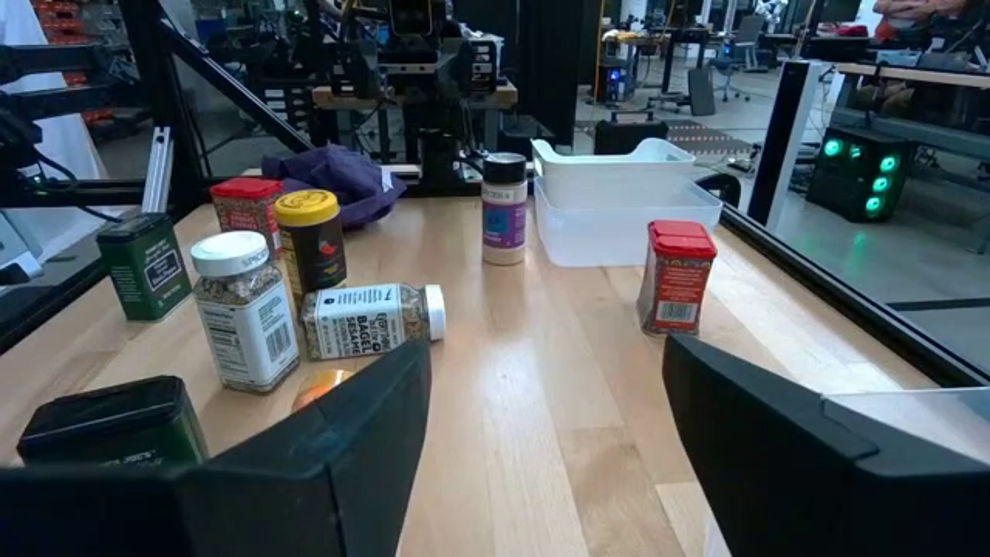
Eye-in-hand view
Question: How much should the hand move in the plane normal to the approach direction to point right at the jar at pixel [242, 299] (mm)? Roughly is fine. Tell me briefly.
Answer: Move 178 mm left and 75 mm down.

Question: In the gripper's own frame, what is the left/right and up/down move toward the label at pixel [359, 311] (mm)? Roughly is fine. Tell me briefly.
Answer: It's 114 mm left and 104 mm down.

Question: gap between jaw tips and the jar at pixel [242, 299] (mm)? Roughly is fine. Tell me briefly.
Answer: 280 mm in a straight line.

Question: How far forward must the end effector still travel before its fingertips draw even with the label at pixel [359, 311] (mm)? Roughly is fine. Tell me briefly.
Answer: That'd be 249 mm.

